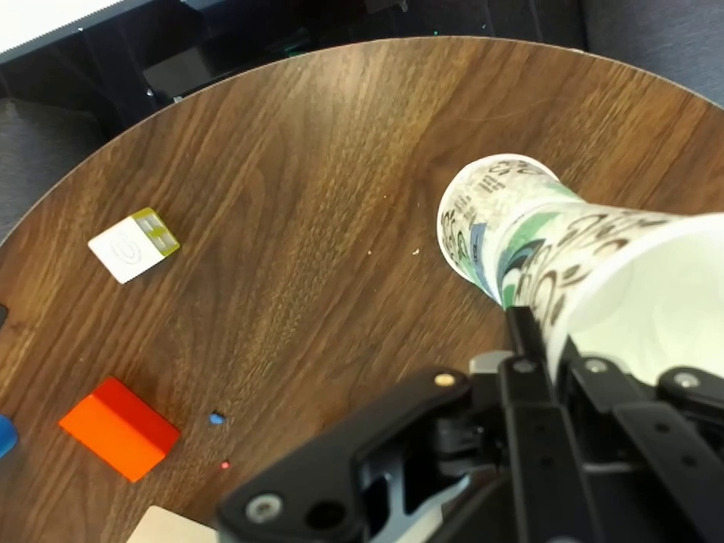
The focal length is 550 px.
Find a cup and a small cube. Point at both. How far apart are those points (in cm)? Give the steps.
Cup: pixel (713, 291), depth ≈ 18.6 cm
Small cube: pixel (133, 246), depth ≈ 31.5 cm
Offset across the image ≈ 26.6 cm
Depth offset = 31.5 - 18.6 = 12.9 cm
Straight-line distance = √(offset across the image² + depth offset²) = √(26.6² + 12.9²) = 29.6 cm
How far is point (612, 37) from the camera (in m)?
1.065
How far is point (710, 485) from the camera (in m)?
0.082
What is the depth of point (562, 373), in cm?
13.8
